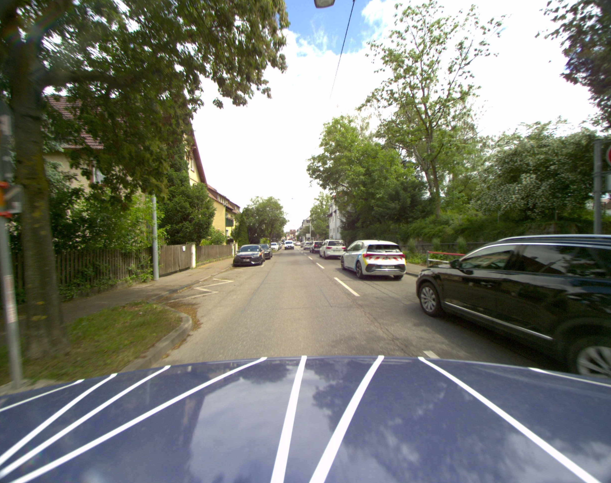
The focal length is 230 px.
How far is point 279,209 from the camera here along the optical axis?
32.3 meters

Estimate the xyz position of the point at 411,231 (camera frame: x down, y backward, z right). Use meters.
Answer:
(-0.77, -18.28, 8.51)

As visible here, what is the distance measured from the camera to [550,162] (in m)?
9.82

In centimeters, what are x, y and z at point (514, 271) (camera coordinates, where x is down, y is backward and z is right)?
(38, -291, 267)

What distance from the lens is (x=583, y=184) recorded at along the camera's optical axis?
354 inches

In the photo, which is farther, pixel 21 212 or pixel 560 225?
pixel 560 225

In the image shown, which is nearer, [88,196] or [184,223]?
[88,196]

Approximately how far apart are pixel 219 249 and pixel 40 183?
11982mm

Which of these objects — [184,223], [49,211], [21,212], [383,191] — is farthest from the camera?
[383,191]

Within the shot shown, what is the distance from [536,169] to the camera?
1000 centimetres

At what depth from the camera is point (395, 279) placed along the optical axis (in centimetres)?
888

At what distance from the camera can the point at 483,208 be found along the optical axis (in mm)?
11554

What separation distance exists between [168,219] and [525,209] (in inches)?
708

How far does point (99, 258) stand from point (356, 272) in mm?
8755

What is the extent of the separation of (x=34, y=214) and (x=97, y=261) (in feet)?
7.02

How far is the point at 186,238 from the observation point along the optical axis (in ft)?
44.9

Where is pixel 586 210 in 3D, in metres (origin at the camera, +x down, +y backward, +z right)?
(-1.49, -11.15, 13.70)

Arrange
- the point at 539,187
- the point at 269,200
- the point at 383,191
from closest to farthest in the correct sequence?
the point at 539,187, the point at 383,191, the point at 269,200

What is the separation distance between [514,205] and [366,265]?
30.0 feet

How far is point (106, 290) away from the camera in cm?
709

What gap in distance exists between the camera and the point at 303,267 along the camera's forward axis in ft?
43.3

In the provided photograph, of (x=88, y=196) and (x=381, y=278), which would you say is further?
(x=381, y=278)

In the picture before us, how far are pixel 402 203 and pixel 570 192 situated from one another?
33.4 ft
